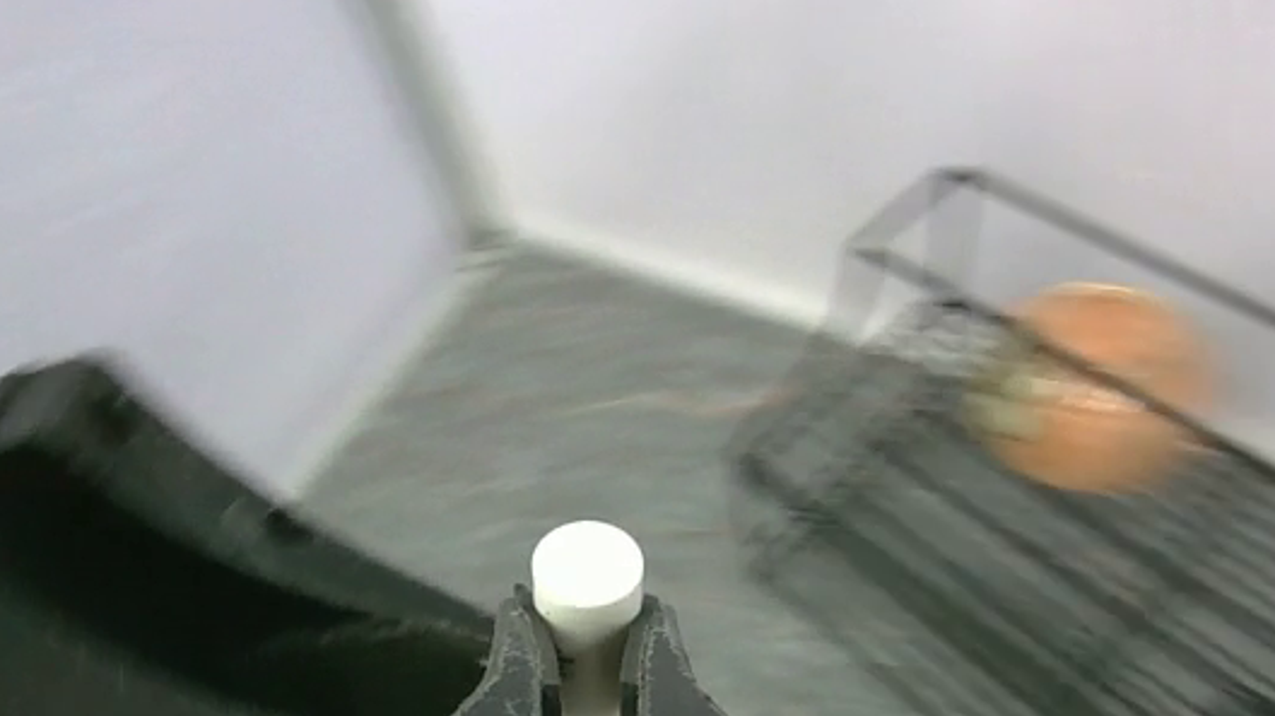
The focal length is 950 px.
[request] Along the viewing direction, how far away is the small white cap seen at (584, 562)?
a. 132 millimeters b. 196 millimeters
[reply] a
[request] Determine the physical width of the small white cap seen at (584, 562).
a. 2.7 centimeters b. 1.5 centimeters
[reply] b
